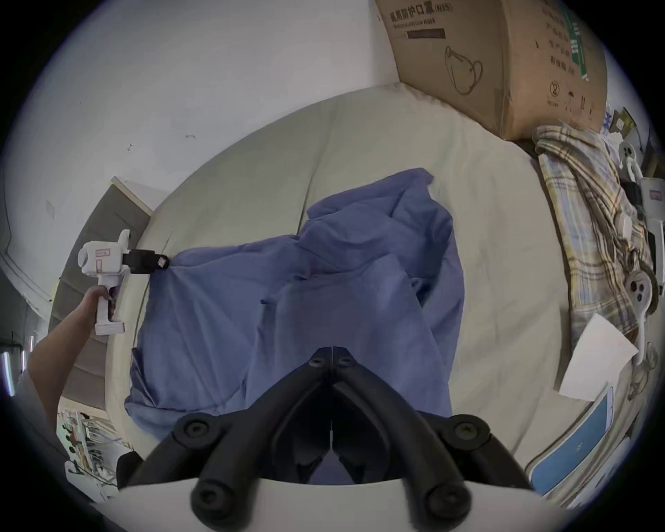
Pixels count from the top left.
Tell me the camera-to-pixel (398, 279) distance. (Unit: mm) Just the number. 172
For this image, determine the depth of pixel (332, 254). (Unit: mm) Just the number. 208
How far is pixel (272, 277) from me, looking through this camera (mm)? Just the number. 215
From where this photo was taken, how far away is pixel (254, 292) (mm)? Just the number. 213
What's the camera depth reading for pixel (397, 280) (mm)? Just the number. 172
